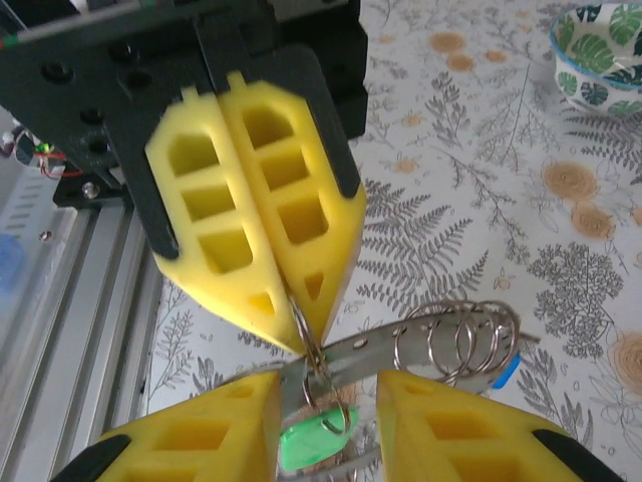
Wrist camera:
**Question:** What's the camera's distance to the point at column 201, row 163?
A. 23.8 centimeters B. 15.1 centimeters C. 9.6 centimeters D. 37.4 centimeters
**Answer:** C

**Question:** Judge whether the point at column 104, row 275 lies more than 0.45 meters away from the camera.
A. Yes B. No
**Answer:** B

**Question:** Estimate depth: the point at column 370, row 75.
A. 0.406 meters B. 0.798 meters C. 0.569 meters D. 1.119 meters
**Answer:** A

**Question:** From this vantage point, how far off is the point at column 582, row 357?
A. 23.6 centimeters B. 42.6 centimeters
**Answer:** A

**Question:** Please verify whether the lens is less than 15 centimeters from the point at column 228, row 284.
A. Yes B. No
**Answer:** A

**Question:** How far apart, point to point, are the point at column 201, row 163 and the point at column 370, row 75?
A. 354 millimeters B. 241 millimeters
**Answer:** A

